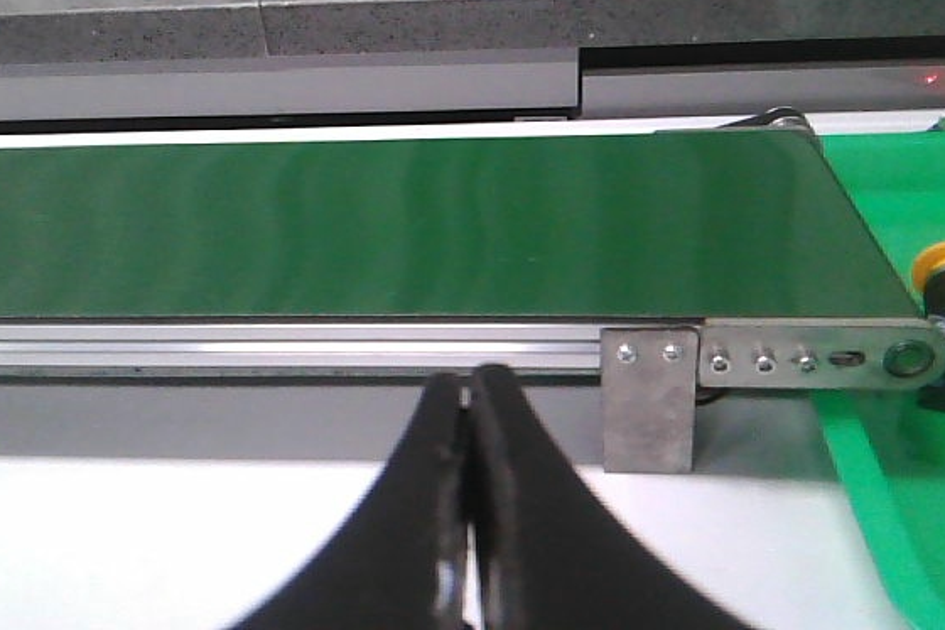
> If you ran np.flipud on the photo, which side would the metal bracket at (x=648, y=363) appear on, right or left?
right
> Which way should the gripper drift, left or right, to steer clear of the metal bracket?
left
